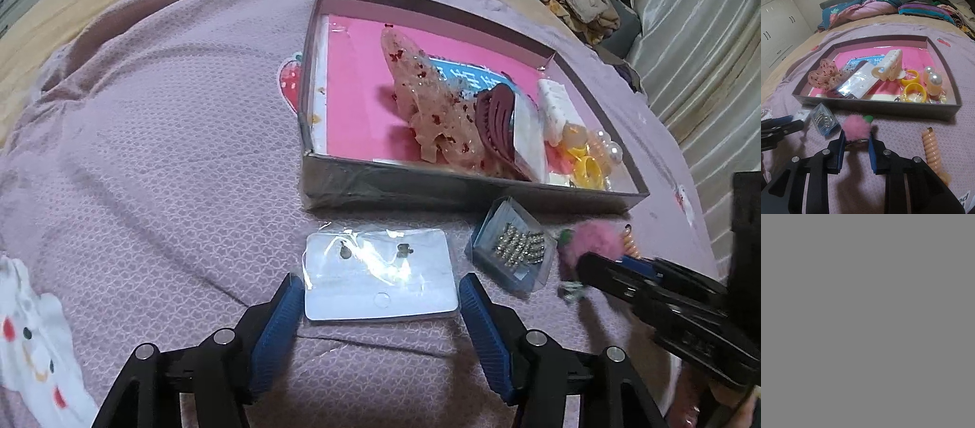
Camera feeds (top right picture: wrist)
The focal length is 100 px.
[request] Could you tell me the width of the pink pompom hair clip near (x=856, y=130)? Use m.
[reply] about 0.031 m
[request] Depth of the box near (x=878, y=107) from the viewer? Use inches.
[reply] about 4.9 in
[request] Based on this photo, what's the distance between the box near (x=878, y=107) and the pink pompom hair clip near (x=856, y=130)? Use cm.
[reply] about 4.2 cm
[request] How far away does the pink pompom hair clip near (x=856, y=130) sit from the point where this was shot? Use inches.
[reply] about 4.1 in
